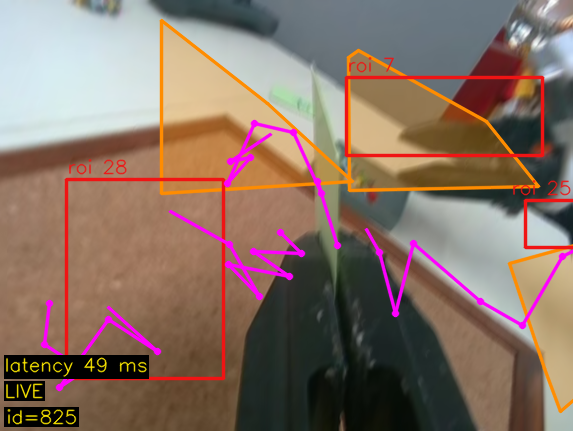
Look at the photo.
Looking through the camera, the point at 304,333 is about 62 millimeters away.
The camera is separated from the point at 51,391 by 127 millimeters.
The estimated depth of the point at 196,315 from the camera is 172 millimeters.
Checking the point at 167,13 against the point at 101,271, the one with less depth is the point at 101,271.
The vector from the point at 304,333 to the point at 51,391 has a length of 111 millimeters.
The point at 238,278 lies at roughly 199 millimeters from the camera.
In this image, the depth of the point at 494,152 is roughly 289 millimeters.
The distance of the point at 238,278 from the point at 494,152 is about 218 millimeters.
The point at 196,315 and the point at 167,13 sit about 488 millimeters from each other.
